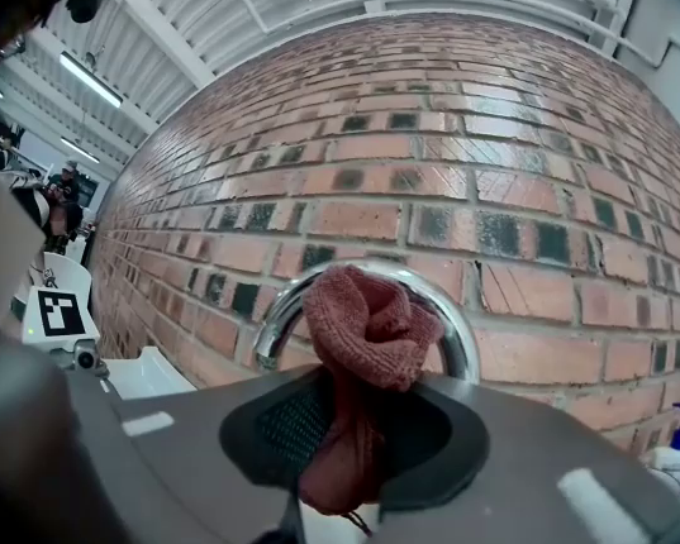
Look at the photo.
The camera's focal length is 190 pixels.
As far as I can tell, pixel (226, 362) is 0.24 m from the camera.
The camera sees the faucet at pixel (459, 318) at a depth of 0.09 m.
The camera is separated from pixel (466, 270) by 0.17 m.
The camera sees pixel (242, 389) at a depth of 0.07 m.
The real-world distance between the faucet at pixel (459, 318) and pixel (226, 362) is approximately 0.29 m.
The z-distance from the camera to pixel (461, 251) is 0.17 m.
